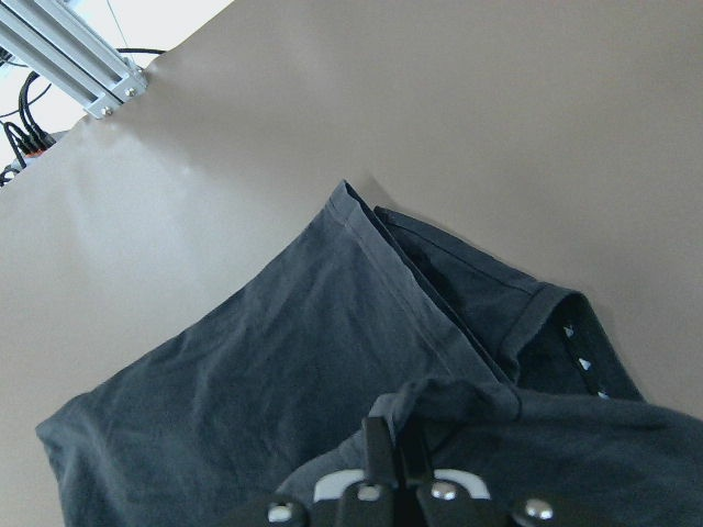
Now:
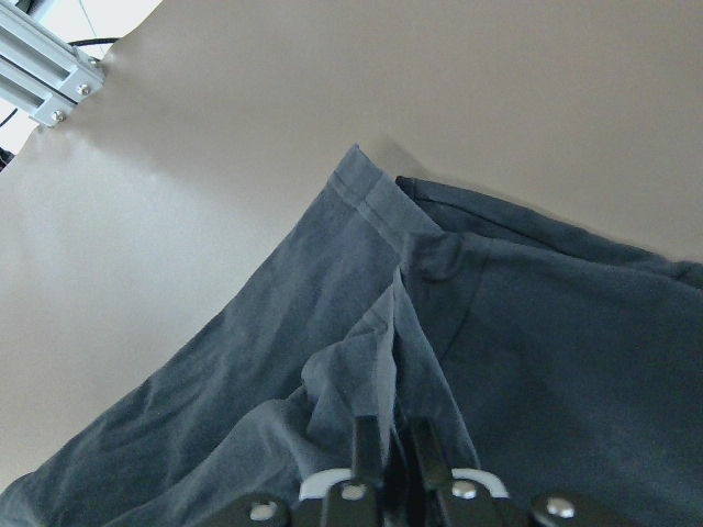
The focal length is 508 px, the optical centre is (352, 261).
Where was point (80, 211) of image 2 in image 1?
[123, 190]
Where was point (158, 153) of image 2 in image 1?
[192, 152]
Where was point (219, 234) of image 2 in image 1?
[238, 220]
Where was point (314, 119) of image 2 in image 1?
[316, 143]
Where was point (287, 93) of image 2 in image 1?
[296, 121]
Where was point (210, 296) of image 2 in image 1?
[229, 265]
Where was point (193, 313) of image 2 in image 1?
[216, 276]
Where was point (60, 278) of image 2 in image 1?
[105, 241]
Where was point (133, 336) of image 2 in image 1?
[167, 289]
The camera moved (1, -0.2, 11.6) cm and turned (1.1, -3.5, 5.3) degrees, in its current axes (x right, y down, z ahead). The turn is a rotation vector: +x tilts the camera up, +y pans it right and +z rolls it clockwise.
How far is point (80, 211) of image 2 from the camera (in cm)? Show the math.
In image 1: (123, 190)
Lens distortion: small
Without the rotation = (123, 190) rotated by (-1.1, 3.5, -5.3) degrees = (155, 221)
Parallax in x = 155 - 80 = 75 px
Pixels from centre = 155 - 352 = -197 px
Depth = (focal length * move right - pixels from centre * move ahead) / parallax = (508 * 1 - (-197) * 11.6) / 75 = (508 - (-2285.2)) / 75 = 2793.2 / 75 = 37.2 cm
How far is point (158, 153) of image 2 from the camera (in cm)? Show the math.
In image 1: (192, 152)
Lens distortion: small
Without the rotation = (192, 152) rotated by (-1.1, 3.5, -5.3) degrees = (217, 177)
Parallax in x = 217 - 158 = 59 px
Pixels from centre = 217 - 352 = -135 px
Depth = (focal length * move right - pixels from centre * move ahead) / parallax = (508 * 1 - (-135) * 11.6) / 59 = (508 - (-1566)) / 59 = 2074 / 59 = 35.2 cm
